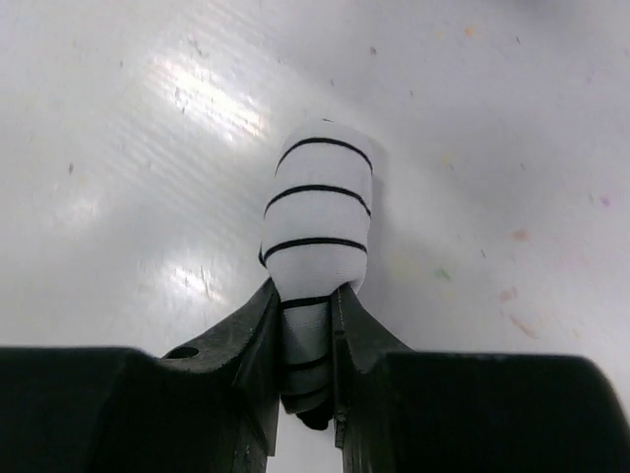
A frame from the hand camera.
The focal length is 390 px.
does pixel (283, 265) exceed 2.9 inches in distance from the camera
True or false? True.
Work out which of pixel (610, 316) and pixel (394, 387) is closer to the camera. Pixel (394, 387).
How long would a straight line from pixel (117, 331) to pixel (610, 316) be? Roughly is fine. Approximately 9 inches.
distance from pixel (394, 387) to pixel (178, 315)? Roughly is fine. Approximately 6 inches.
